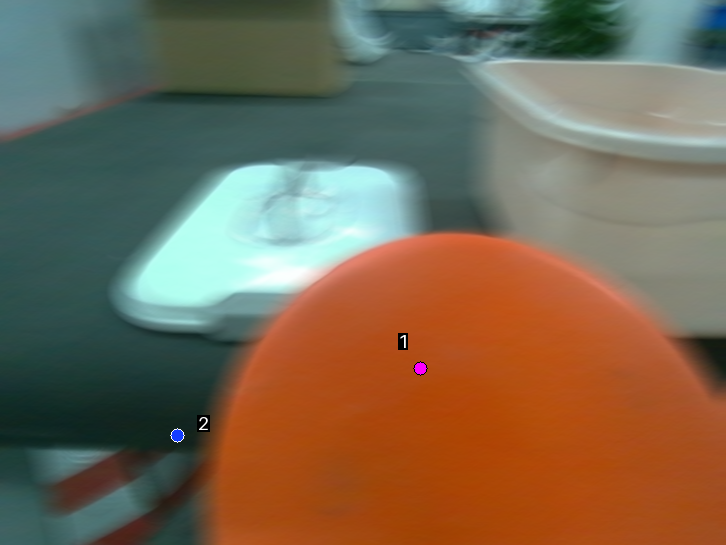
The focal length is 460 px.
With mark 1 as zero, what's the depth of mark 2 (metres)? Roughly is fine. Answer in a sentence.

That's about 0.23 meters.

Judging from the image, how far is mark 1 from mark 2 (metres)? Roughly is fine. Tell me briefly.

Roughly 0.28 meters.

